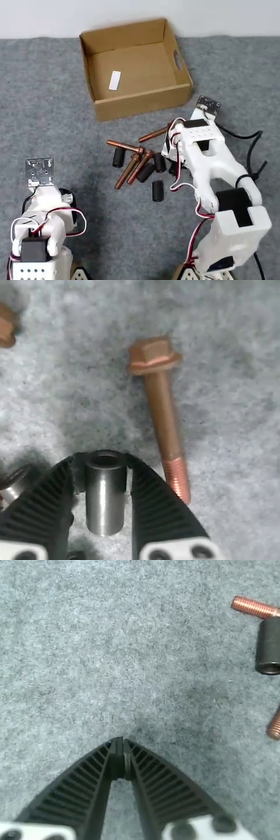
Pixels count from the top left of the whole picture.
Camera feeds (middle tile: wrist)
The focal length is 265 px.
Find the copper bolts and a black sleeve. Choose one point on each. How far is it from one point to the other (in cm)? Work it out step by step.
Copper bolts: at (160, 414), depth ≈ 9.8 cm
Black sleeve: at (105, 504), depth ≈ 10.5 cm
Difference across the image ≈ 4.1 cm
Depth difference = 10.5 − 9.8 = 0.7 cm
Total distance = √(difference across the image² + depth difference²) = √(4.1² + 0.7²) = 4.2 cm
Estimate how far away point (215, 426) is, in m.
0.108
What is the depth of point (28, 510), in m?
0.089
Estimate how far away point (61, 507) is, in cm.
9.4
